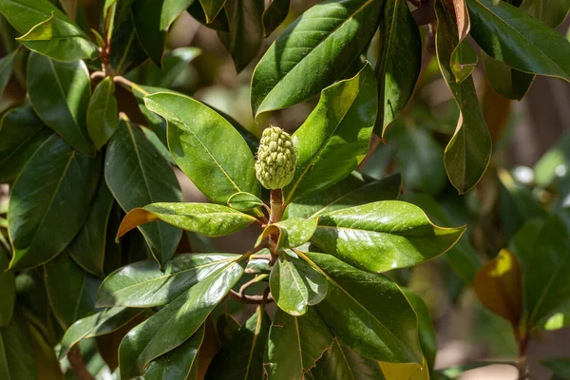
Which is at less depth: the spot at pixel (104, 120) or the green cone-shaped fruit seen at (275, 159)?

the green cone-shaped fruit seen at (275, 159)

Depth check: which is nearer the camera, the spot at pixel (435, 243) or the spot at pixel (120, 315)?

the spot at pixel (435, 243)

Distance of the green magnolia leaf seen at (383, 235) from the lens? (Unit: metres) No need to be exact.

0.95 m

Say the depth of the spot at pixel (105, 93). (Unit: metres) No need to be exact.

1.16 m

